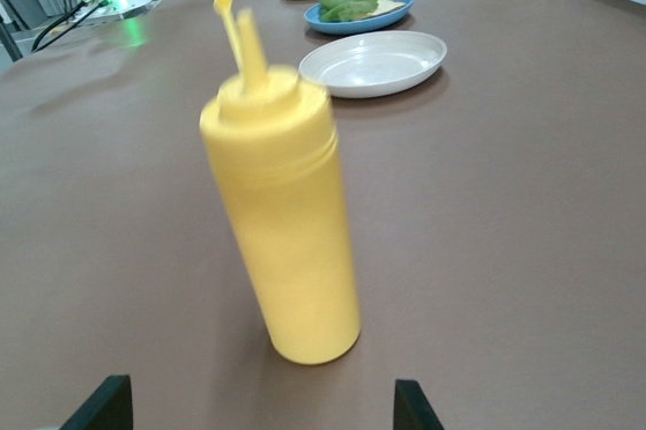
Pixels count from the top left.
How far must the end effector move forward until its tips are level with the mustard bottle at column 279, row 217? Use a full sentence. Along the gripper's pointing direction, the mustard bottle at column 279, row 217 lies ahead of the fingertips by 4.6 cm.
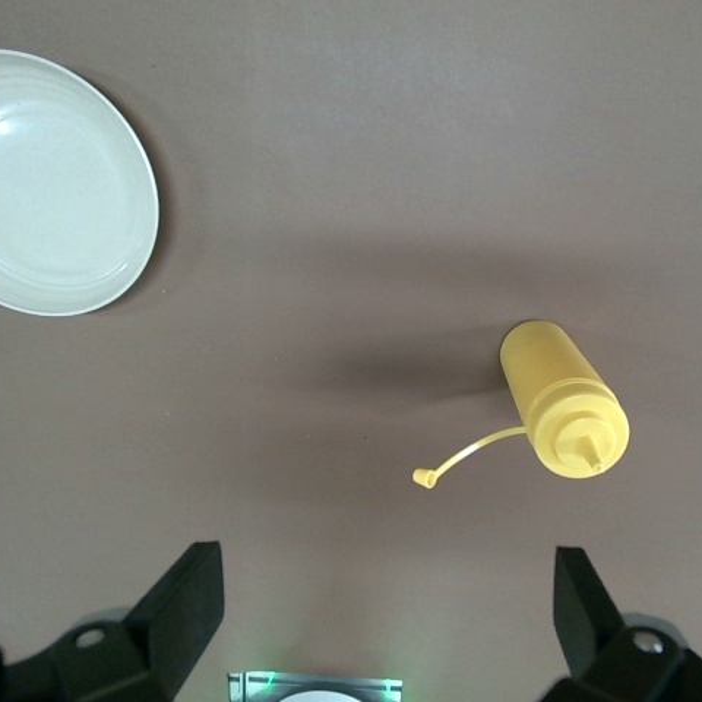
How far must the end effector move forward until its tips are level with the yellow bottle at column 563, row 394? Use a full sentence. Along the gripper's pointing direction, the yellow bottle at column 563, row 394 lies ahead of the fingertips by 20.2 cm.
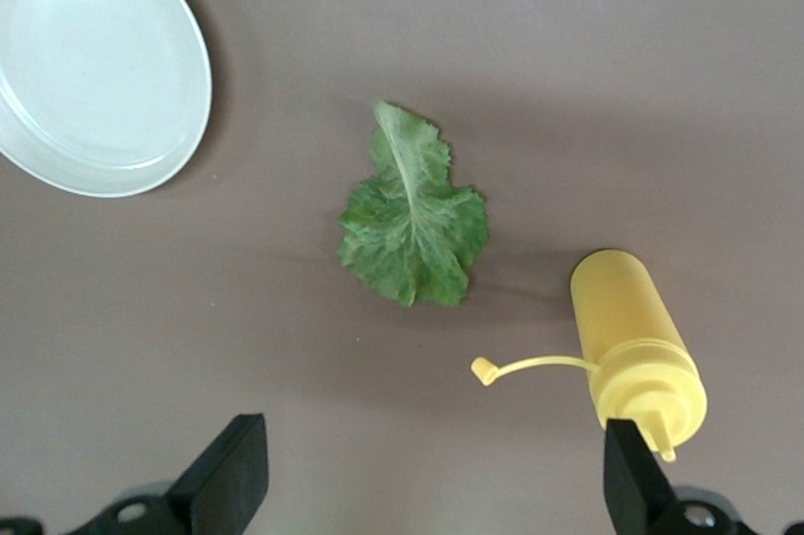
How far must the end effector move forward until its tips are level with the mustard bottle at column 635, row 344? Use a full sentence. Along the gripper's pointing direction, the mustard bottle at column 635, row 344 lies ahead of the fingertips by 15.7 cm.
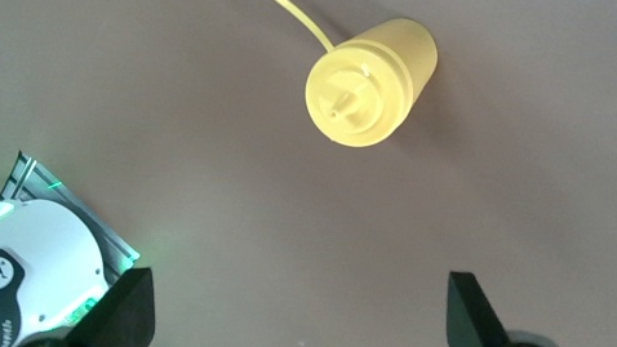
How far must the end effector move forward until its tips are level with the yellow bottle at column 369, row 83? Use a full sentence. Along the gripper's pointing direction, the yellow bottle at column 369, row 83 lies ahead of the fingertips by 12.4 cm.
